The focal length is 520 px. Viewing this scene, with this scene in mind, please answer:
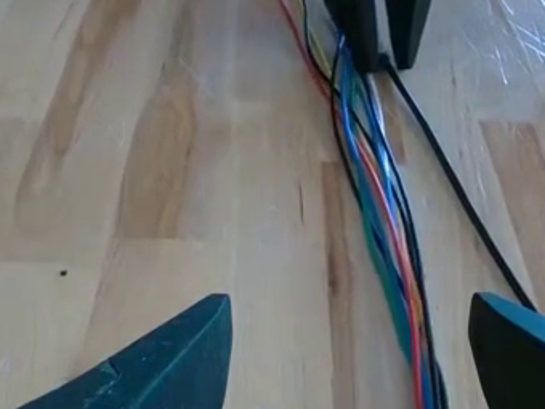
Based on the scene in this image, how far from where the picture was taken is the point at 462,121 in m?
0.273

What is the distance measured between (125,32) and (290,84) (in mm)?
102

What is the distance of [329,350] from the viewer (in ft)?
0.628

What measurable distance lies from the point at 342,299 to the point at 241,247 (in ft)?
0.155

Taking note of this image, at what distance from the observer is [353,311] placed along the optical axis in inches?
7.94

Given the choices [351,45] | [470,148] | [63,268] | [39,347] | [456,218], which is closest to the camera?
[39,347]

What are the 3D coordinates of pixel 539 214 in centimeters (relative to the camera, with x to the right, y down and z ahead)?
(12.5, 0.4, 23.5)

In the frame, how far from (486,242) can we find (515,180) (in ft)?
0.148

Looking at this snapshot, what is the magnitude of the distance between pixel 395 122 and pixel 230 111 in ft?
0.281

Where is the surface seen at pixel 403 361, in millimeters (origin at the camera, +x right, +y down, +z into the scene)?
(49, 59, 189)

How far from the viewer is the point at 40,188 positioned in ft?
0.771

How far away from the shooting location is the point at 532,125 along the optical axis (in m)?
0.273

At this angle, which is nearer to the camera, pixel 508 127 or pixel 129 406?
pixel 129 406

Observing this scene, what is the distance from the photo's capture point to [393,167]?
0.819ft

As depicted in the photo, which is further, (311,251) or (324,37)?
(324,37)

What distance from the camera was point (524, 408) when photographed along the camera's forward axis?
0.080 metres

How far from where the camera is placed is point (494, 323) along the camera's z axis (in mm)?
90

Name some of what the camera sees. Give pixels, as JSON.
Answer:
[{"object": "cables", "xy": [387, 230]}]
